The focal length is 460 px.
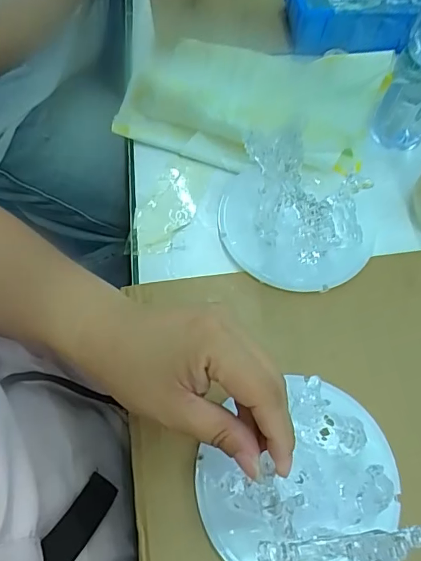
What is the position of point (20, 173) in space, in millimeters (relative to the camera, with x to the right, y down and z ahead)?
(-246, -139, 591)

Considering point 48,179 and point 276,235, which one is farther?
point 48,179

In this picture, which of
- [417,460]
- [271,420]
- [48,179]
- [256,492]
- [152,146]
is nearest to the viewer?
[271,420]

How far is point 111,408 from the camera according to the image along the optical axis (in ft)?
1.450

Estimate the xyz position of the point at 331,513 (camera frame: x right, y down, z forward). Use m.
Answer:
(0.074, 0.141, 0.282)

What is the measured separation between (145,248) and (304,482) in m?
0.209

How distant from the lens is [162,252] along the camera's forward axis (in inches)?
14.88

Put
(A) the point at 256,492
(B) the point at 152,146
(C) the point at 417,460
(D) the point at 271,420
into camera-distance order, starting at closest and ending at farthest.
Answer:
(D) the point at 271,420
(A) the point at 256,492
(C) the point at 417,460
(B) the point at 152,146

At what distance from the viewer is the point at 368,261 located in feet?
1.243

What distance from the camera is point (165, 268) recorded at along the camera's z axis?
37.7cm

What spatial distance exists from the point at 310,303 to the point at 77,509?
22.3cm

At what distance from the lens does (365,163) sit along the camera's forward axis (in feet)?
1.373

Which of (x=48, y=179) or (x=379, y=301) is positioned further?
(x=48, y=179)

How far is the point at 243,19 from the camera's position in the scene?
0.579 m

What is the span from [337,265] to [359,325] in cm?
5.1

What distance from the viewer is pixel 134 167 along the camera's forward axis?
417 millimetres

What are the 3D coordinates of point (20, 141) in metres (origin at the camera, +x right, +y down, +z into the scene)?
(-0.235, -0.172, 0.562)

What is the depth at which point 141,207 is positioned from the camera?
39.4 cm

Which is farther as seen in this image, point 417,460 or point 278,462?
point 417,460

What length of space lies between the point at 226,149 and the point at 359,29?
0.196 m

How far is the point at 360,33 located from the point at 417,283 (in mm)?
268

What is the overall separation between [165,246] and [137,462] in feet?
0.547

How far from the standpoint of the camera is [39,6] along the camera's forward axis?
539mm
